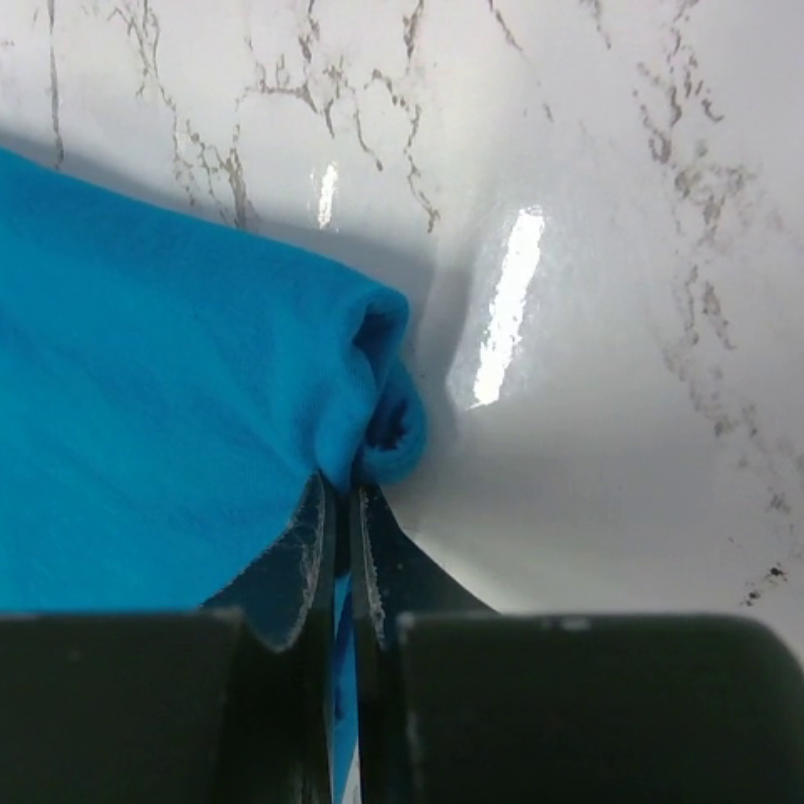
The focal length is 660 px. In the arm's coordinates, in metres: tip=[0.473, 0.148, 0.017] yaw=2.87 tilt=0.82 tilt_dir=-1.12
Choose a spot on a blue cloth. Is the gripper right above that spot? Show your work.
Blue cloth: at (129, 377)
Going straight down, the gripper lands at: (362, 485)
Offset right in the picture ≈ -0.064 m
Offset up in the picture ≈ 0.020 m
Picture right, in the arm's axes = (cos(yaw), sin(yaw)) = (cos(2.87), sin(2.87)) = (-0.963, 0.268)
Picture up, in the arm's axes = (-sin(yaw), cos(yaw)) = (-0.268, -0.963)
Move = offset right × picture right + offset up × picture up = -0.064 × (-0.963, 0.268) + 0.020 × (-0.268, -0.963) = (0.056, -0.036) m
Goal = tip + move = (0.473, 0.148) + (0.056, -0.036) = (0.529, 0.112) m
Length of the move = √(0.056² + (-0.036)²) = 0.067 m
Lined up (within 0.02 m)? 0.067 ≥ 0.02, so no
